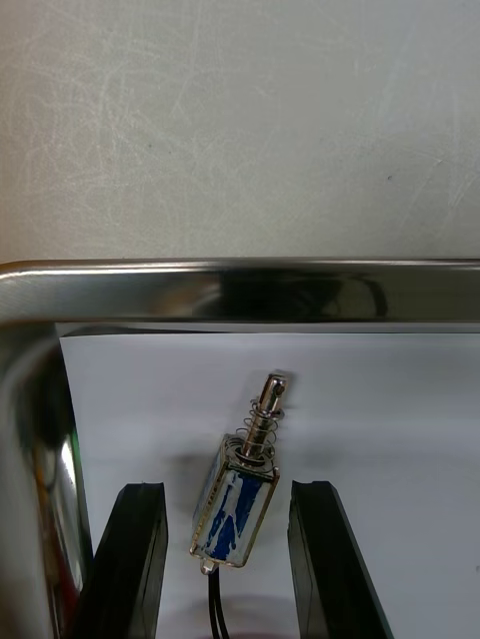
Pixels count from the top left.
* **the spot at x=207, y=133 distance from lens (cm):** 9.4
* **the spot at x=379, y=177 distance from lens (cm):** 9.5
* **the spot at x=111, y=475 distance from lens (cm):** 11.6
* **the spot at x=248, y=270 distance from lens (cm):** 7.1
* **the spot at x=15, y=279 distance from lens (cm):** 7.3
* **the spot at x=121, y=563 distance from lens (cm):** 7.6
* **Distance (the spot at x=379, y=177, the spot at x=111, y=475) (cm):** 11.1
